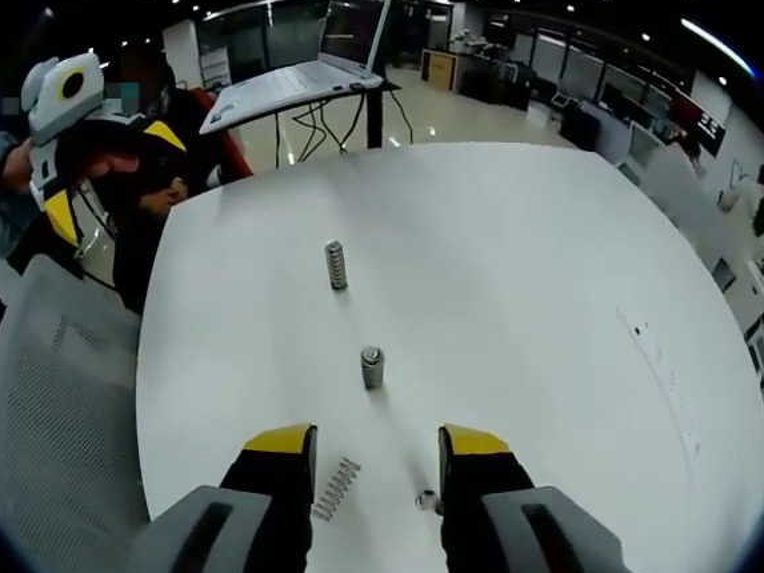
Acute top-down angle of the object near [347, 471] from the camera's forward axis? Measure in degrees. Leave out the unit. 24
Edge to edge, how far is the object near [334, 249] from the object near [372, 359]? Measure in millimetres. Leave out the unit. 94
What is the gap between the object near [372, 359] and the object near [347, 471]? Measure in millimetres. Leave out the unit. 58
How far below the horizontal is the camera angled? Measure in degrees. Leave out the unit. 51
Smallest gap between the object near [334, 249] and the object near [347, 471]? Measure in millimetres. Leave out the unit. 154
